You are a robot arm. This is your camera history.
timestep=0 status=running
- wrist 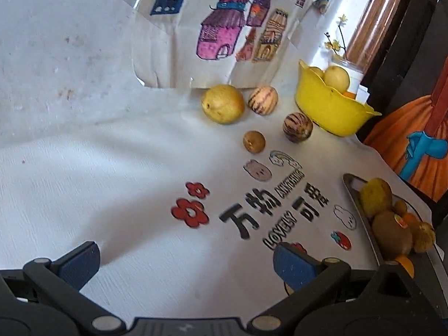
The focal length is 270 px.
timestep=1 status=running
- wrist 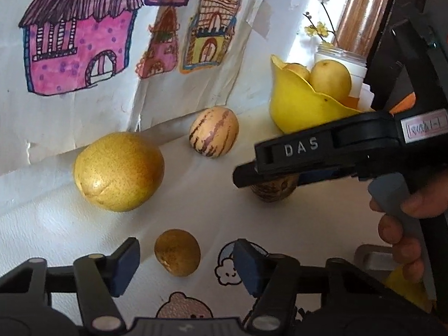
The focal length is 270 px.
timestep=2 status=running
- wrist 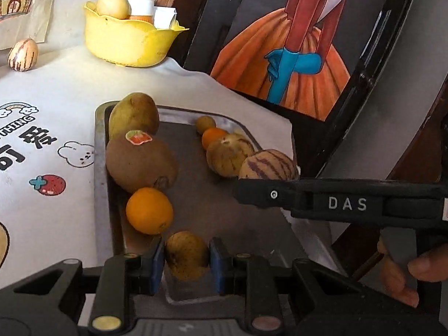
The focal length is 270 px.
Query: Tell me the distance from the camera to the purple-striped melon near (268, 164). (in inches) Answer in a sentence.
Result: Seen from the camera, the purple-striped melon near (268, 164) lies at a depth of 8.0 inches.
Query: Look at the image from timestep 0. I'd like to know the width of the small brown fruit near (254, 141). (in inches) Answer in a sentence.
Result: To fit around the small brown fruit near (254, 141), the fingers should spread 1.1 inches.
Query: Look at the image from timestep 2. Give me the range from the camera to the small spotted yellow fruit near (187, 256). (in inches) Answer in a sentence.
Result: The depth of the small spotted yellow fruit near (187, 256) is 5.1 inches.
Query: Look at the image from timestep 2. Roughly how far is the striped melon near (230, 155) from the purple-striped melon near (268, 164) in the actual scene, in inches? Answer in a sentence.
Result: The Euclidean distance from the striped melon near (230, 155) to the purple-striped melon near (268, 164) measures 2.7 inches.
